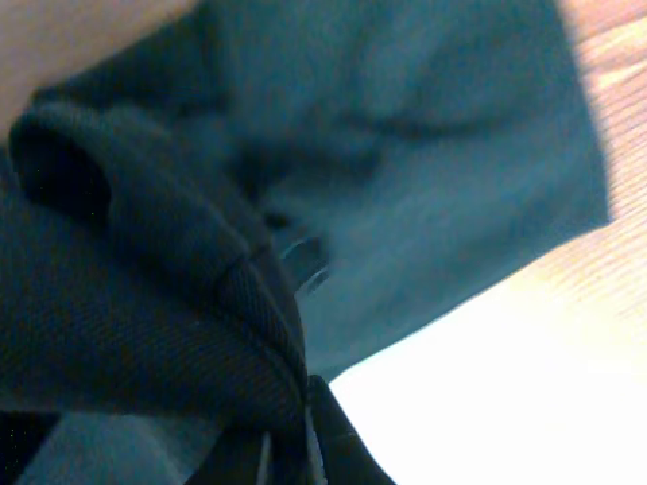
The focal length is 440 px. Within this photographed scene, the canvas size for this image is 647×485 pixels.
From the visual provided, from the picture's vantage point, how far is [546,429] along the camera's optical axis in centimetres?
26.0

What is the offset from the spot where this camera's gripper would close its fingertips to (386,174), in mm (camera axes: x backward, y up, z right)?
(-122, 67, 39)

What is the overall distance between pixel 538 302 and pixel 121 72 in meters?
0.246

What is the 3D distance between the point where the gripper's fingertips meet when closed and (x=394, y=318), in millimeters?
144

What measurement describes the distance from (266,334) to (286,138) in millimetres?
139

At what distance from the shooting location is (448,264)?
0.231m

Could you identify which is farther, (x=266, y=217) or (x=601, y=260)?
(x=601, y=260)

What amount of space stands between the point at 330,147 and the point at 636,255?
184 millimetres

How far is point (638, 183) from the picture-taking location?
0.824ft

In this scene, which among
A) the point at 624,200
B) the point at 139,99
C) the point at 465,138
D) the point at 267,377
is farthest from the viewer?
the point at 624,200

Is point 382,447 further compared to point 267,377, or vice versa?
point 382,447

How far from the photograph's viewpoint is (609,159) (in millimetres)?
246

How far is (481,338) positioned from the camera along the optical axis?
0.810ft

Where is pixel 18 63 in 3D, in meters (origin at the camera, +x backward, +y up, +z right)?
(-0.190, 0.083, -0.141)

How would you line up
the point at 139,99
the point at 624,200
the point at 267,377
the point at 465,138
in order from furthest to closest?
the point at 624,200 > the point at 465,138 > the point at 139,99 > the point at 267,377

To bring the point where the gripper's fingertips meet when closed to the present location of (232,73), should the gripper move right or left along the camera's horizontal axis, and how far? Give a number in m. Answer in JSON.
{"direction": "left", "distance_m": 0.034}

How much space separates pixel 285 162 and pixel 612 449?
255 mm

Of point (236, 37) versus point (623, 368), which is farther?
point (623, 368)

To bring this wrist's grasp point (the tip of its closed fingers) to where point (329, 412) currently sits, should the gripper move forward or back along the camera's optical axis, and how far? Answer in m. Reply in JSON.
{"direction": "back", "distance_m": 0.018}

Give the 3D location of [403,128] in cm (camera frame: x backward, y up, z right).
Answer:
(-21.9, 5.6, 3.9)

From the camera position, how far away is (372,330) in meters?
0.231

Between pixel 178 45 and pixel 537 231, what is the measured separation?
20.6 cm

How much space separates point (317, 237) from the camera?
216 millimetres

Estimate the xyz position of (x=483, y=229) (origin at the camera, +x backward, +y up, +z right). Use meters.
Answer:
(-0.234, 0.007, 0.082)

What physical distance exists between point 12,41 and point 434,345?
25.7cm

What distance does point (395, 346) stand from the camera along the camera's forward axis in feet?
0.785

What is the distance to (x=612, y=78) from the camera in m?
0.241
